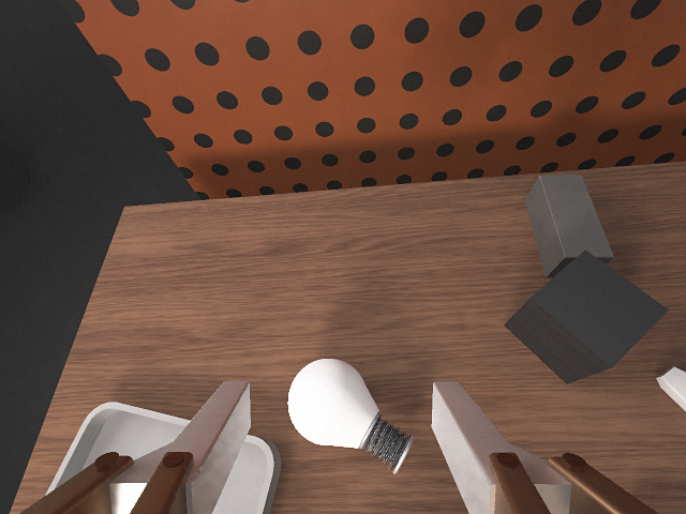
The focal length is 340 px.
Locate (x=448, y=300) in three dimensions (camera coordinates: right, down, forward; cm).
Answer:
(8.8, 3.6, 28.5)

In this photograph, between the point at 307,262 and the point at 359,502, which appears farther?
the point at 307,262

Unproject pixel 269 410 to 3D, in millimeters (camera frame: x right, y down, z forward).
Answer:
(-55, 115, 256)

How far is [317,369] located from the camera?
0.220m

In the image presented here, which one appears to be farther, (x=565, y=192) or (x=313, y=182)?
(x=313, y=182)

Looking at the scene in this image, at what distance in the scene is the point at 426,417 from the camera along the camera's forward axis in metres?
0.244

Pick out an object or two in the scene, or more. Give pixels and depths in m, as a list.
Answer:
- bulb [343,411]: 0.206 m
- block [584,319]: 0.212 m

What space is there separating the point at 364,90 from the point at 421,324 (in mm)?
288

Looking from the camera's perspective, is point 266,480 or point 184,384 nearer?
point 266,480

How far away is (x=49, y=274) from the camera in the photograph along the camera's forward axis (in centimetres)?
138.9

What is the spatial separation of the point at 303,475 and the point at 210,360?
11.4 cm

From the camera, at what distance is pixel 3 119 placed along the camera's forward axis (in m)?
1.967

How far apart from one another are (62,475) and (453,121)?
1.694 ft

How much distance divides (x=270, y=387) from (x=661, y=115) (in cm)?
58.3

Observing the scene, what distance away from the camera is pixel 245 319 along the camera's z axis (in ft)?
0.965

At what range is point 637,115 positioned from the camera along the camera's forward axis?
44.6 centimetres

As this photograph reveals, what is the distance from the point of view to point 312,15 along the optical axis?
33.7cm

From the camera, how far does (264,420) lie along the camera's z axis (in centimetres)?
25.3
